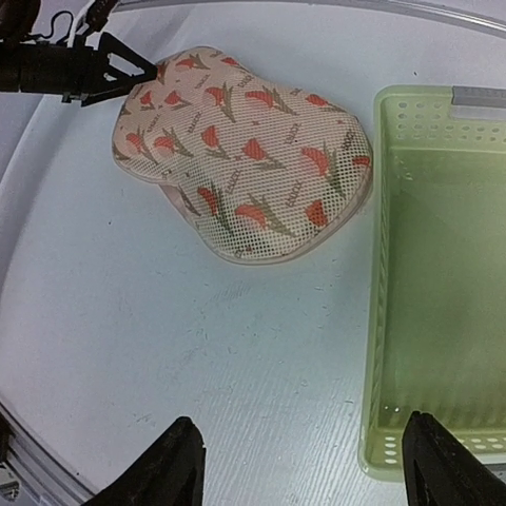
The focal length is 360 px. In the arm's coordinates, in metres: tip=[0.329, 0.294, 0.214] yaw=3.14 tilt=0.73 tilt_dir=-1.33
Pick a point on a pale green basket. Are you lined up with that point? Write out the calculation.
Pale green basket: at (503, 329)
Where the gripper would land if lowered vertically: (359, 374)
Gap right in the image: about 0.132 m
Gap up in the image: about 0.030 m
Image right, in the arm's axes = (cos(yaw), sin(yaw)) = (cos(3.14), sin(3.14)) = (-1.000, 0.002)
Image up, in the arm's axes = (-sin(yaw), cos(yaw)) = (-0.002, -1.000)
Move = gap right * image right + gap up * image up = 0.132 * (-1.000, 0.002) + 0.030 * (-0.002, -1.000) = (-0.132, -0.030) m
Target = tip + move = (0.329, 0.294) + (-0.132, -0.030) = (0.197, 0.264) m
Length of the move = sqrt((-0.132)^2 + (-0.030)^2) = 0.135 m
Lined up (within 0.02 m)? 0.135 >= 0.02, so no
